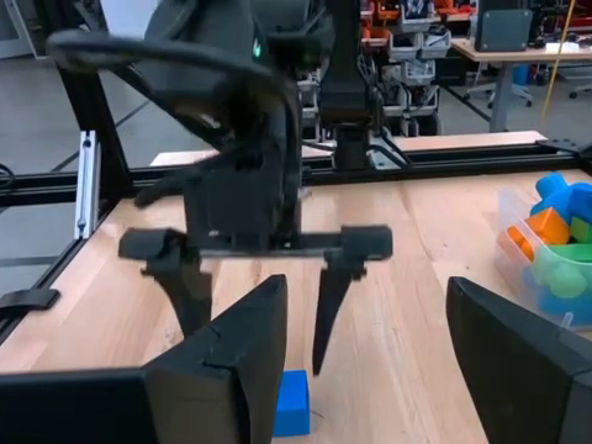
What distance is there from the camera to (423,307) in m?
0.368

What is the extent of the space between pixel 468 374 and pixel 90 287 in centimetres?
44.3

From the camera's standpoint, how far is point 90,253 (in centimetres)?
50.8

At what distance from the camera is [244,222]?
0.216 m

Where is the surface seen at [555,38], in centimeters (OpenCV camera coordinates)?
(141.1, -99.7, 202.3)

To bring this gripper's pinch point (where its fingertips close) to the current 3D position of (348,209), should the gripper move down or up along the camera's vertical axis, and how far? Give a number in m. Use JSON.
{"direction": "up", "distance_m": 0.037}

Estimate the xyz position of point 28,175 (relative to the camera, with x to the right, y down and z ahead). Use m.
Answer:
(-0.418, -0.073, 0.666)

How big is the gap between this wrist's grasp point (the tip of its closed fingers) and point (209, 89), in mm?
124

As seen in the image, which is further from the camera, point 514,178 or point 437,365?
point 514,178

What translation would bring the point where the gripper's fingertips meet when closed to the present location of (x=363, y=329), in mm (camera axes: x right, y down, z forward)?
(40, 78, 246)

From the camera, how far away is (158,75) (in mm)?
180

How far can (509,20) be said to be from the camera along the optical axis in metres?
1.866

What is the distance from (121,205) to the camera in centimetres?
61.0

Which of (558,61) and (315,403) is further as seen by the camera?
(558,61)

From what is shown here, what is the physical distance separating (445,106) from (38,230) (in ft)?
10.503

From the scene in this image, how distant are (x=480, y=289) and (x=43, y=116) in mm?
4509

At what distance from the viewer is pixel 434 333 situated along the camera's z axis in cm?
34.0

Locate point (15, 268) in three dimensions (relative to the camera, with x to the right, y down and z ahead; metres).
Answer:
(-1.299, 0.216, 1.973)

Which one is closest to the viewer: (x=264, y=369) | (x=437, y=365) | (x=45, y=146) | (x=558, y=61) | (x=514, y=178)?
(x=264, y=369)

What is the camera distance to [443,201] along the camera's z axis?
53.5 centimetres

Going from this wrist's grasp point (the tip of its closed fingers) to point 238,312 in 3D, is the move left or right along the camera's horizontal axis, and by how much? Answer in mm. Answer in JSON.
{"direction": "left", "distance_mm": 33}

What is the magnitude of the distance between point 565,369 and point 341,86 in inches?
20.48

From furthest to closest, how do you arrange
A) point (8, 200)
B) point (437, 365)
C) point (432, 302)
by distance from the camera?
point (8, 200)
point (432, 302)
point (437, 365)

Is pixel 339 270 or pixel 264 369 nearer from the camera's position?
pixel 264 369

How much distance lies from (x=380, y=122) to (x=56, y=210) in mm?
2478

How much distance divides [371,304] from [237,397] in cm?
33.1

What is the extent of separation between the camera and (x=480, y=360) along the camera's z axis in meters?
0.082
